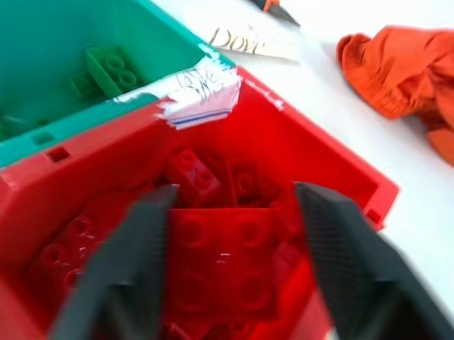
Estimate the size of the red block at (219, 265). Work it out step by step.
True span ≈ 3.3 cm
Endpoints: (219, 321), (221, 209)
Span in pixels = √((221 − 219)² + (321 − 209)²) = 112 px
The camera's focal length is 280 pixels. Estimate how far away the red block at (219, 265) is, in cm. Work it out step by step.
Depth = focal length × true span ÷ span in pixels = 280 × 3.3 ÷ 112 = 8.2 cm
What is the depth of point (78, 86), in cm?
20.1
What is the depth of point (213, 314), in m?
0.083
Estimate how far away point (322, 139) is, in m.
0.155
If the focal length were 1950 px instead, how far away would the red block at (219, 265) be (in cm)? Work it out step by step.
Depth = focal length × true span ÷ span in pixels = 1950 × 3.3 ÷ 112 = 57.5 cm
